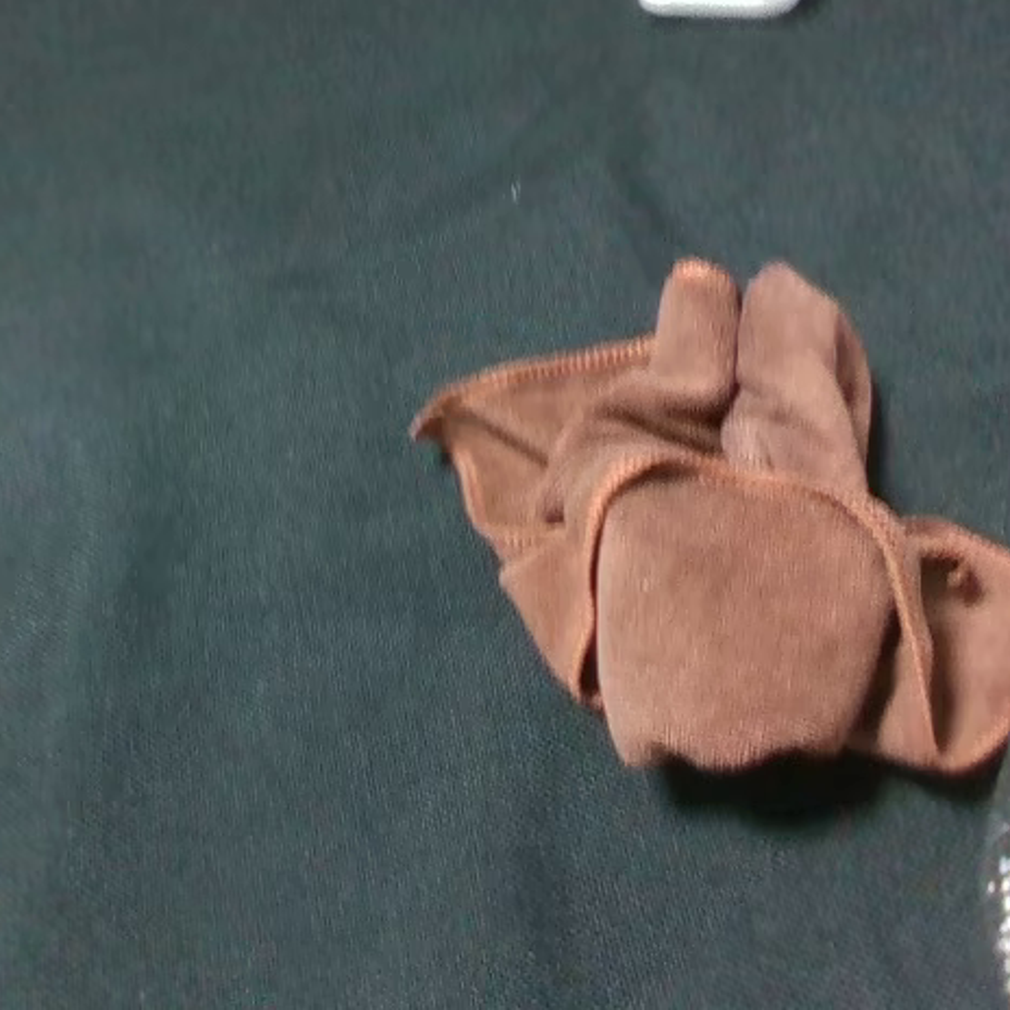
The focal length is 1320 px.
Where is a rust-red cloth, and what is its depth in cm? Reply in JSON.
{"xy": [743, 543], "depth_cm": 34.1}
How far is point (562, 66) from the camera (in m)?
0.50
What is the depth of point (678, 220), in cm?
45.6
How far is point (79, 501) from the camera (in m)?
0.44
